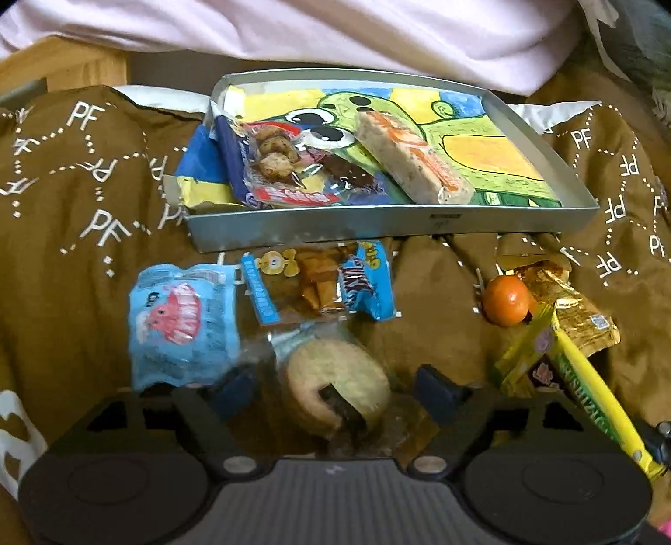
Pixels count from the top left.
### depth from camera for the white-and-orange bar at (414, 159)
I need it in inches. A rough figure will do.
Along the camera's viewing axis, the white-and-orange bar at (414, 159) is 9 in out.

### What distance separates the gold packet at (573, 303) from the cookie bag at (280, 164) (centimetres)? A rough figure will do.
The cookie bag at (280, 164) lies at a distance from the gold packet at (573, 303) of about 23 cm.

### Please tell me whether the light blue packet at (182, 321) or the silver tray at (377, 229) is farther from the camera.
When the light blue packet at (182, 321) and the silver tray at (377, 229) are compared by camera distance, the farther is the silver tray.

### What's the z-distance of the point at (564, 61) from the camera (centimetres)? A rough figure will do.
The point at (564, 61) is at a depth of 38 cm.

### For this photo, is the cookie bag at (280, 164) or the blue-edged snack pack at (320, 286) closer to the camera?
Of the cookie bag at (280, 164) and the blue-edged snack pack at (320, 286), the one in front from the camera's view is the blue-edged snack pack.

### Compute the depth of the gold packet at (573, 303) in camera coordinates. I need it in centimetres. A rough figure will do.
The camera is separated from the gold packet at (573, 303) by 18 cm.

